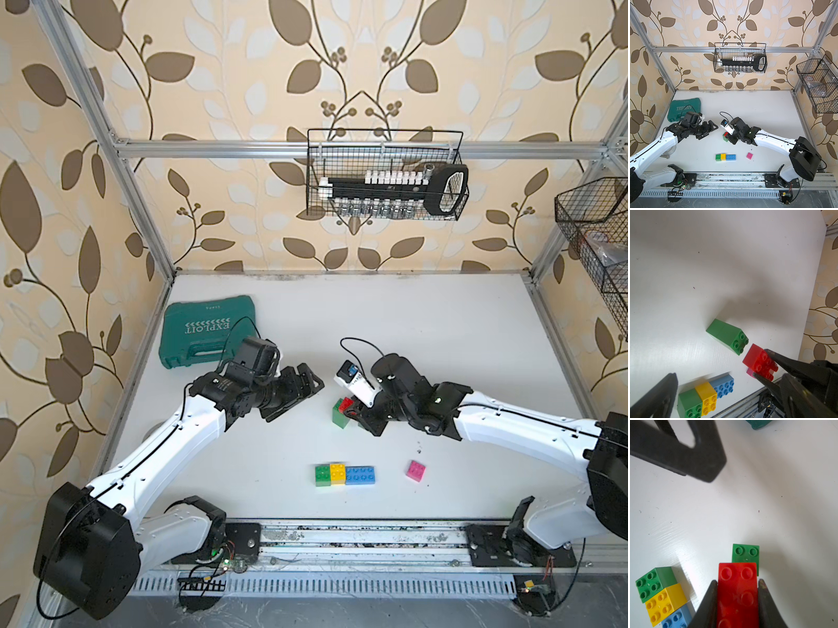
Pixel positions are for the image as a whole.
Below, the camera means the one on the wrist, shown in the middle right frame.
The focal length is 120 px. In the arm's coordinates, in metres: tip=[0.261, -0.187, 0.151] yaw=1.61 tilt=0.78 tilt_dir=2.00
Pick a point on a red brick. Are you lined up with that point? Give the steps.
Red brick: at (758, 363)
Where the gripper would land if lowered straight down: (675, 334)
Offset right in the picture ≈ 0.087 m
Offset up in the picture ≈ -0.037 m
Picture right, in the arm's axes = (cos(yaw), sin(yaw)) = (cos(1.61), sin(1.61)) = (-0.039, 0.999)
Picture up, in the arm's axes = (-sin(yaw), cos(yaw)) = (-0.999, -0.039)
Move = offset right * picture right + offset up * picture up = 0.087 * (-0.039, 0.999) + (-0.037) * (-0.999, -0.039) = (0.034, 0.088) m
Target = tip + move = (0.261, -0.187) + (0.034, 0.088) = (0.295, -0.099) m
Length of the move = sqrt(0.034^2 + 0.088^2) = 0.094 m
Lined up (within 0.02 m)? 0.094 >= 0.02, so no
